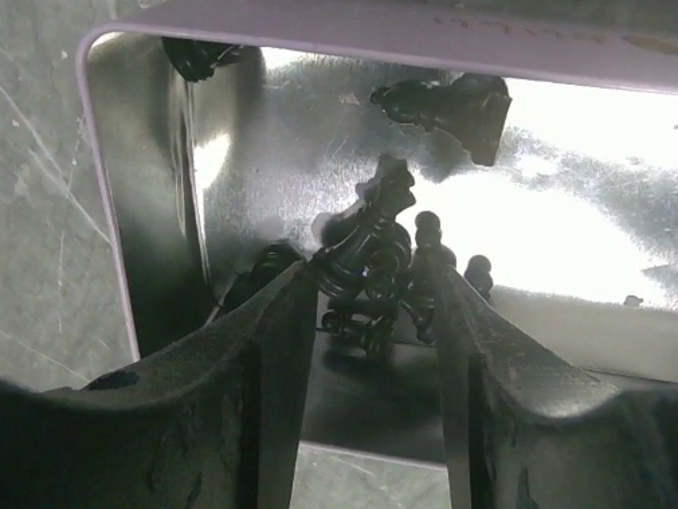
> What's the lateral misalignment of the black pawn at (465,108) relative to the jaws? (in centimetres)
Right 2.3 centimetres
> how far till the fingertips are even with the black pawn at (465,108)
(in centimetres)
3.5 centimetres
